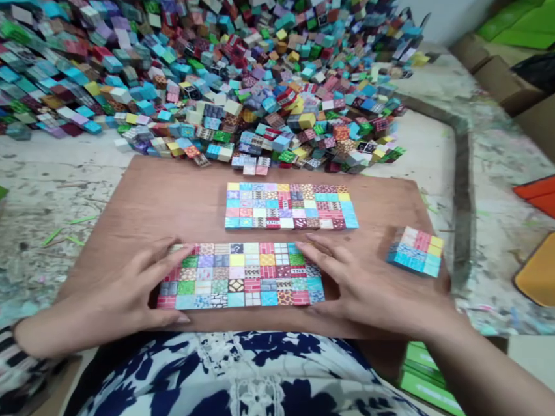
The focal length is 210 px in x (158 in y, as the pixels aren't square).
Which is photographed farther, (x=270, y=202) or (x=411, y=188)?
(x=411, y=188)

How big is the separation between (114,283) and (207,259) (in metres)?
0.102

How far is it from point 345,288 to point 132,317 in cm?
21.9

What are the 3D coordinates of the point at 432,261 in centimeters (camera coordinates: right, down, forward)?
(22.1, 10.3, 32.5)

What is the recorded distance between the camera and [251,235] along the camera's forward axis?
0.311m

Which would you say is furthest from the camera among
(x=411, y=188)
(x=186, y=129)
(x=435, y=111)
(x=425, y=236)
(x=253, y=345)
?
(x=435, y=111)

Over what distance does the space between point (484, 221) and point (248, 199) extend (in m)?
0.433

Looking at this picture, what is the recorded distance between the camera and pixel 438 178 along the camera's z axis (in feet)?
1.518

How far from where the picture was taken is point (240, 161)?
345 mm

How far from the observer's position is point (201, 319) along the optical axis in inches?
9.48

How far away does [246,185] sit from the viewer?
33.4 centimetres

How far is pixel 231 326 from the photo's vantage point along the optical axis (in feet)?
0.805

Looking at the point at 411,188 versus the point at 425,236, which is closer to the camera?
the point at 425,236

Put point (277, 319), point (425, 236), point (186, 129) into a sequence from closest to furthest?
point (277, 319)
point (186, 129)
point (425, 236)

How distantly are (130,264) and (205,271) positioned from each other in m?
0.086

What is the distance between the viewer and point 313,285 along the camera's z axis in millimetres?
274

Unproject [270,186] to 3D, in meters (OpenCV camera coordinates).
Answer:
(-0.013, -0.046, 0.341)

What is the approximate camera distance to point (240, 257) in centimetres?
27.2

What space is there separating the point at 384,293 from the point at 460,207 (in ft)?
1.021

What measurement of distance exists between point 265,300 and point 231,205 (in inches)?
6.89

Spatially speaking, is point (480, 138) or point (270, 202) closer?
point (270, 202)

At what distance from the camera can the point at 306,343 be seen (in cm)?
22.3

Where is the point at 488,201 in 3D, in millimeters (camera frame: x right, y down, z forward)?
(409, -18, 457)
